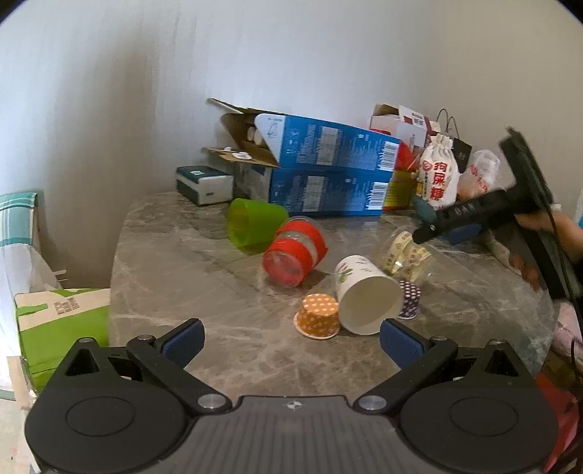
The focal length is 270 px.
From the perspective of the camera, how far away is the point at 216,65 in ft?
1.753

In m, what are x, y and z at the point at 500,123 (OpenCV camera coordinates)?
(0.788, -0.512, 0.698)

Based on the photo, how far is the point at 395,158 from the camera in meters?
0.592

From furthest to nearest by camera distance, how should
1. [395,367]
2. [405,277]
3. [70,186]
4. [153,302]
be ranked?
[70,186], [405,277], [153,302], [395,367]

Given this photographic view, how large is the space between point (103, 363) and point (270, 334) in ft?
0.681

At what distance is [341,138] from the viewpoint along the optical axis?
500mm

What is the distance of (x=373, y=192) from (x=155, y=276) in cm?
50.5

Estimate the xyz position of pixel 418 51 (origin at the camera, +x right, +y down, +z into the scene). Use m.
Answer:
(0.497, -0.811, 0.741)

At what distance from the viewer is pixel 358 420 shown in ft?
0.174

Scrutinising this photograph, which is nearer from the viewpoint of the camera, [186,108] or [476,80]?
[186,108]

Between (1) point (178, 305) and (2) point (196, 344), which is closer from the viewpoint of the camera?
(2) point (196, 344)

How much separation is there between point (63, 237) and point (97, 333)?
43.6 cm

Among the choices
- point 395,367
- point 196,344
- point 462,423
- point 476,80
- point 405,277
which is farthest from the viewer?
point 476,80

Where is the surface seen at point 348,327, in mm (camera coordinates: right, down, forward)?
(59, 71, 275)

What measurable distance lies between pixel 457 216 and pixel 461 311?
0.545 feet

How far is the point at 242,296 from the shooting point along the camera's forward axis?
1.029 ft

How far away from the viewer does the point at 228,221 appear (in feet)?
1.410

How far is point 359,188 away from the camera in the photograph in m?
0.589

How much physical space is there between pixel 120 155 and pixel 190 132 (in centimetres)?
18.8

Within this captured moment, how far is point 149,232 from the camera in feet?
1.387

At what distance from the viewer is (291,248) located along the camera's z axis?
0.316 meters

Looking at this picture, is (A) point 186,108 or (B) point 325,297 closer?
(B) point 325,297

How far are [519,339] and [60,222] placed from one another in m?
0.995
